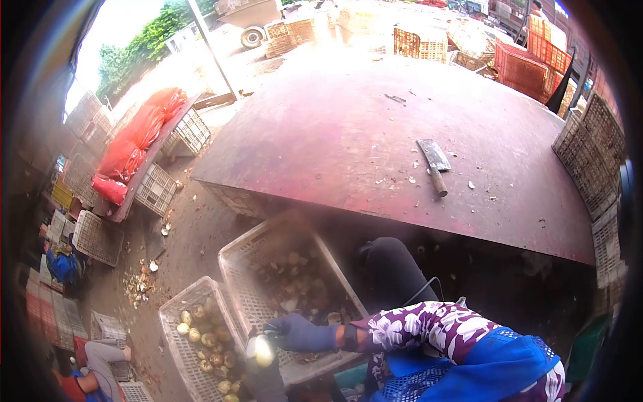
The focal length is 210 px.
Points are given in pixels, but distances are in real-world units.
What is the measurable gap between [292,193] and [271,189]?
75 millimetres

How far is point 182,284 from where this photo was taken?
3.117 feet

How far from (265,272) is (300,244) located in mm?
205

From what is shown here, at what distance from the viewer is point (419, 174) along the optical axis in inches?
22.57

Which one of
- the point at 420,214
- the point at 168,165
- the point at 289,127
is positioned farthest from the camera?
the point at 168,165

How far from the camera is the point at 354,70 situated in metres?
0.947

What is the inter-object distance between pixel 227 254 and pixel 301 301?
1.124 feet

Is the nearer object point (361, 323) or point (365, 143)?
point (361, 323)

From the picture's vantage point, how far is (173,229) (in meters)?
1.125

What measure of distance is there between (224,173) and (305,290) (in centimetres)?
56.3

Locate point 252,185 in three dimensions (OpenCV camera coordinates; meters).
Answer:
(-0.225, -0.088, 0.662)

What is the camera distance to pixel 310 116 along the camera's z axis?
0.785 metres

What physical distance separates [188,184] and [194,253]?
1.829 feet

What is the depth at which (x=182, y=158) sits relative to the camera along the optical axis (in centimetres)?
140.3

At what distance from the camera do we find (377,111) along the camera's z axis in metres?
0.747

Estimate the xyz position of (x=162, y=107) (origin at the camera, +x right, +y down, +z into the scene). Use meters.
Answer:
(-1.237, -0.820, 1.110)

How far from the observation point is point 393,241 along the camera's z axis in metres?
0.397

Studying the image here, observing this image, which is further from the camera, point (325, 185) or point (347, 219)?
point (347, 219)

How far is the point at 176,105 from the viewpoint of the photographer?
119.1 centimetres

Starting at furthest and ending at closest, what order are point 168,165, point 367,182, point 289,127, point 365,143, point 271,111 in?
1. point 168,165
2. point 271,111
3. point 289,127
4. point 365,143
5. point 367,182

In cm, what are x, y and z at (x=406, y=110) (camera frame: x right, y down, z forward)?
(35.9, -42.3, 73.2)

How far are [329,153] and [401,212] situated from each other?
306 millimetres
